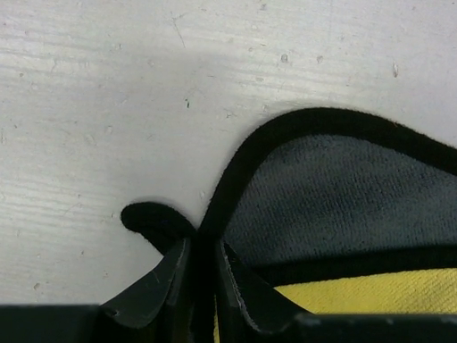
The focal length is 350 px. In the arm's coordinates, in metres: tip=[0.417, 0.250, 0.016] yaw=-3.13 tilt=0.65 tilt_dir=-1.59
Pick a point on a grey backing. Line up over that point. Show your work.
Grey backing: at (328, 196)
Where the gripper would land: (201, 246)
Gap right in the image ≈ 0.054 m
Gap up in the image ≈ 0.021 m
Image right, in the arm's axes = (cos(yaw), sin(yaw)) = (cos(-3.13), sin(-3.13)) = (-1.000, -0.012)
Image up, in the arm's axes = (-sin(yaw), cos(yaw)) = (0.012, -1.000)
Move = gap right × image right + gap up × image up = 0.054 × (-1.000, -0.012) + 0.021 × (0.012, -1.000) = (-0.054, -0.022) m
Target = tip + move = (0.417, 0.250) + (-0.054, -0.022) = (0.363, 0.228) m
Distance to move = √((-0.054)² + (-0.022)²) = 0.058 m
Lined up before the move (within 0.02 m)? 0.058 ≥ 0.02, so no
